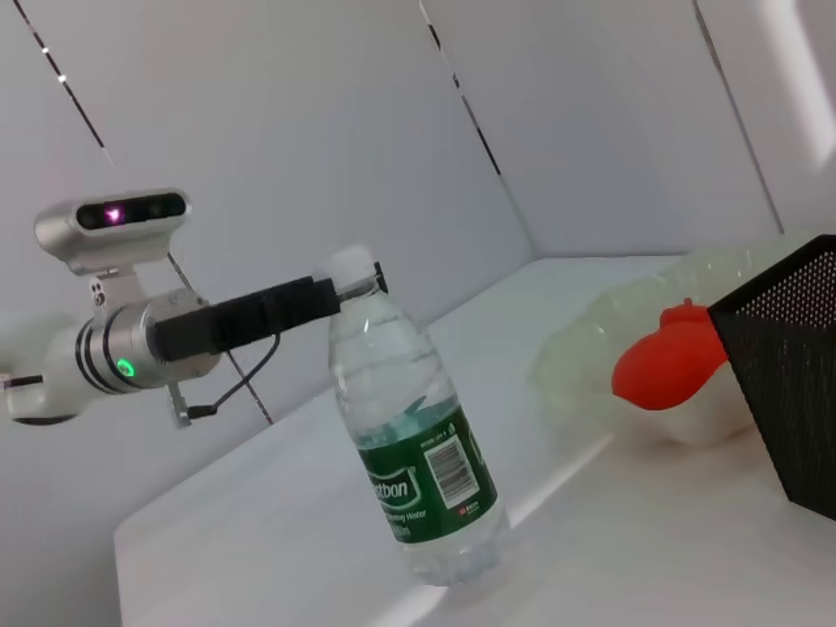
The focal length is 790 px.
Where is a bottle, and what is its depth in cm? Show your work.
Location: (399, 404)
Opposite edges: (334, 256), (474, 577)
Apparent span = sqrt((474 - 334)^2 + (577 - 256)^2) = 350 px
Actual span: about 17.8 cm
Distance from the camera = focal length * actual span / apparent span = 790 * 17.8 / 350 = 40.2 cm
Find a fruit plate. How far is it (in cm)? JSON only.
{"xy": [570, 375], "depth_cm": 54.6}
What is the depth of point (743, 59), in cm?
60.2
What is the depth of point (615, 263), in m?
0.861
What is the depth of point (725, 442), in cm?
46.1
